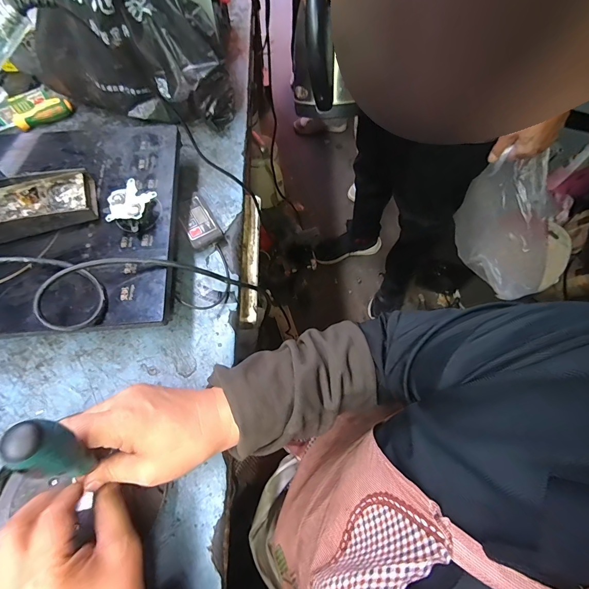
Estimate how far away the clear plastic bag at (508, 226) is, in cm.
70.7
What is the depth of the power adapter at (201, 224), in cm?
47.2
